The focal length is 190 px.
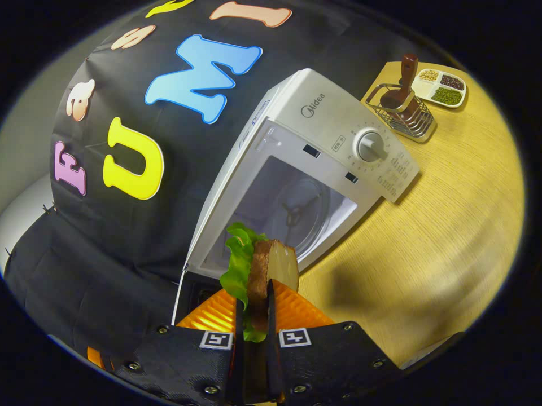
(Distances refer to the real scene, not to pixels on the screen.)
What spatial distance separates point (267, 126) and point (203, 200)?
50.0cm

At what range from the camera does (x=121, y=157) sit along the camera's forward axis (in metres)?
0.485

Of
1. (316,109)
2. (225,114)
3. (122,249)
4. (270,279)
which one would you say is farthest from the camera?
(122,249)

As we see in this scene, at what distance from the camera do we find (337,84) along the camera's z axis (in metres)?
0.422

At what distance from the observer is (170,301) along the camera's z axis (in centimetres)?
77.9

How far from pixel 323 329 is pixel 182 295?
0.812 feet

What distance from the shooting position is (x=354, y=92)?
43.3cm

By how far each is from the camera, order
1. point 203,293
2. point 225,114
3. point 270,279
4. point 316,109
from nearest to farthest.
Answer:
point 270,279 < point 316,109 < point 203,293 < point 225,114

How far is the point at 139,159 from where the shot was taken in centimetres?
50.3

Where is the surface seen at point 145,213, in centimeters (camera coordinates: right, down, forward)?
(-50.8, 4.9, 61.1)

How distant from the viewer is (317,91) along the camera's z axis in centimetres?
15.0

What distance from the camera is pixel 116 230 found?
0.631 m

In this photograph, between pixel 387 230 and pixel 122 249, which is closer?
pixel 387 230

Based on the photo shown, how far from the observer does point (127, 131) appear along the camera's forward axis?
0.437m

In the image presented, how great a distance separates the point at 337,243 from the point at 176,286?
0.837 meters

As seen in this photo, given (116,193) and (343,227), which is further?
(116,193)

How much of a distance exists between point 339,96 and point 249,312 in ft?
0.777

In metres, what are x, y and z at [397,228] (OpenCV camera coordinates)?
(0.208, 0.045, 0.240)

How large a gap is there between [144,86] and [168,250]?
0.776 metres

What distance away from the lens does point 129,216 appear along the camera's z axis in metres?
0.608

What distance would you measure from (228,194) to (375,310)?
282mm

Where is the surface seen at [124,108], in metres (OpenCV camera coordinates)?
(-0.496, -0.387, 0.391)

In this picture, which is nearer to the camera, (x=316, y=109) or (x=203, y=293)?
(x=316, y=109)
